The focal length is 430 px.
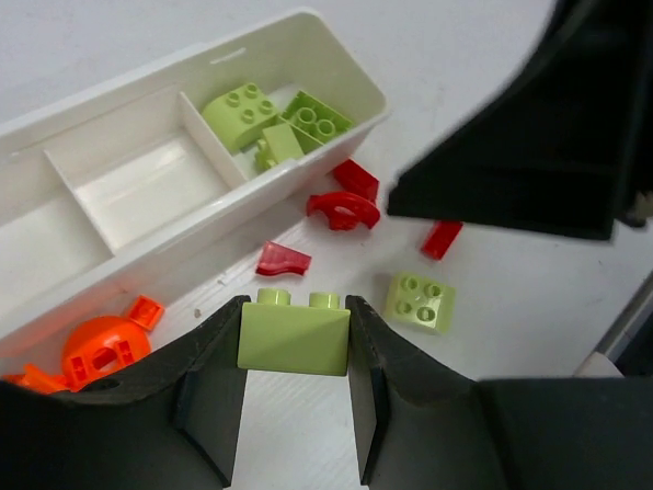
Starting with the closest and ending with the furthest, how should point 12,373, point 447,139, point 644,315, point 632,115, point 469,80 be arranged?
point 632,115, point 447,139, point 12,373, point 644,315, point 469,80

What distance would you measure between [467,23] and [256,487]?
1.422 feet

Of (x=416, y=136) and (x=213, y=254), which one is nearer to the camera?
(x=213, y=254)

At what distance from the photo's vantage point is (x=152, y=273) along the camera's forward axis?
256 mm

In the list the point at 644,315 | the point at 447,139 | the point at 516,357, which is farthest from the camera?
the point at 644,315

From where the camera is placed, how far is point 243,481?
241mm

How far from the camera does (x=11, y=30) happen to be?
0.302m

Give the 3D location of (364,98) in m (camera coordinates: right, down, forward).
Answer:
(0.026, -0.101, 0.298)

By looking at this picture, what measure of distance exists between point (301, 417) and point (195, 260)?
0.120 m

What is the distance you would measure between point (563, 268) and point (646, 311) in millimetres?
79

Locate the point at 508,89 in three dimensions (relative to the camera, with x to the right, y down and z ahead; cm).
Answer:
(6.5, -5.6, 15.5)

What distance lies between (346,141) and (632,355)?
27.8 cm

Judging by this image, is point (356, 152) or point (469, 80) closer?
point (356, 152)

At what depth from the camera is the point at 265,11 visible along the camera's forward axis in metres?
0.364

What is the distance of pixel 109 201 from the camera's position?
0.897 ft

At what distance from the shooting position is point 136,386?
0.071 m

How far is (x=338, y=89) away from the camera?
0.313 metres

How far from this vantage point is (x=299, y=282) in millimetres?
290

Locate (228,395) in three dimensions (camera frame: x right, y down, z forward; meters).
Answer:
(-0.024, 0.037, 0.105)

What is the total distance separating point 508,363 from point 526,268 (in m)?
0.079

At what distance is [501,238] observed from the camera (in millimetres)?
342

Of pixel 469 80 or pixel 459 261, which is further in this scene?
pixel 469 80

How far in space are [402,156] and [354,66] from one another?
3.37 inches
